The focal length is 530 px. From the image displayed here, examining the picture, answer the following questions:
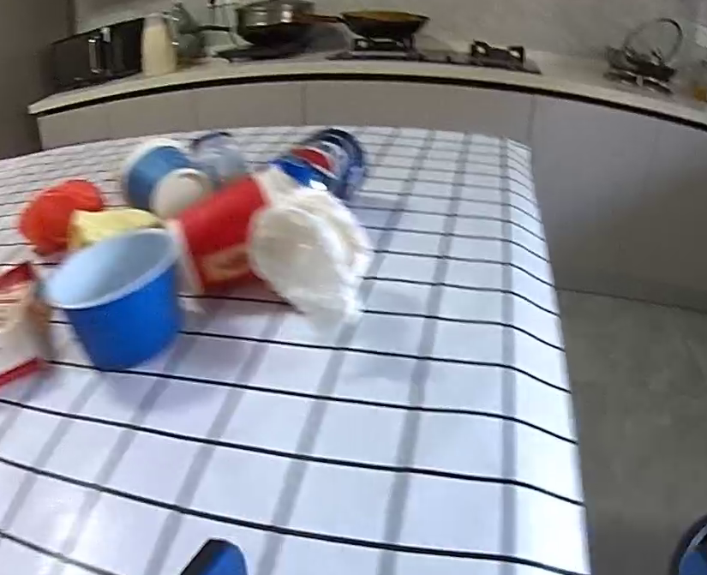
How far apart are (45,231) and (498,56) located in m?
1.695

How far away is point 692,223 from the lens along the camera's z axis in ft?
5.144

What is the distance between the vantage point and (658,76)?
1581 millimetres

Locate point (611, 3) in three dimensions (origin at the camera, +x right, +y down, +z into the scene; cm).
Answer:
(92.2, -118.8, 168.5)

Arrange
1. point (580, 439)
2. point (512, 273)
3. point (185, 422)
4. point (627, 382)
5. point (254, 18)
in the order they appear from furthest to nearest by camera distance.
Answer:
1. point (254, 18)
2. point (627, 382)
3. point (580, 439)
4. point (512, 273)
5. point (185, 422)

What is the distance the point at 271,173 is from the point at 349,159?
96mm

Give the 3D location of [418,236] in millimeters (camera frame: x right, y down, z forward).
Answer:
(48, -39, 392)

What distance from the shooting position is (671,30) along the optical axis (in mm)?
1614

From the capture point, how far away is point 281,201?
292mm

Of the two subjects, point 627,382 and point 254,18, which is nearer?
point 627,382

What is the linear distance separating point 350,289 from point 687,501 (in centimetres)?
125.6

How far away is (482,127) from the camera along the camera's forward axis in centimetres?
161.5

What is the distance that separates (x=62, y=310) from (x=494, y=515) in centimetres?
23.6

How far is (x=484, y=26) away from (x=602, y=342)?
1.316 meters

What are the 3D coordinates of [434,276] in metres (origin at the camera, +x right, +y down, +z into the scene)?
(0.053, -0.008, 0.340)

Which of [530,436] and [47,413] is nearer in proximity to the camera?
[530,436]

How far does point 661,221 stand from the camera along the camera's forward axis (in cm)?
160.6

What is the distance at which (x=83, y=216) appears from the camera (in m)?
0.323

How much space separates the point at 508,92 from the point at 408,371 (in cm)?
150.3

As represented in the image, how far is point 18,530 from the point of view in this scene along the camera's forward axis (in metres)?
0.185

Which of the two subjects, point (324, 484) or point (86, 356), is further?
point (86, 356)

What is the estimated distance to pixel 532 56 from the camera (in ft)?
5.976

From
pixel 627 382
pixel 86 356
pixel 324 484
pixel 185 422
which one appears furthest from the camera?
pixel 627 382
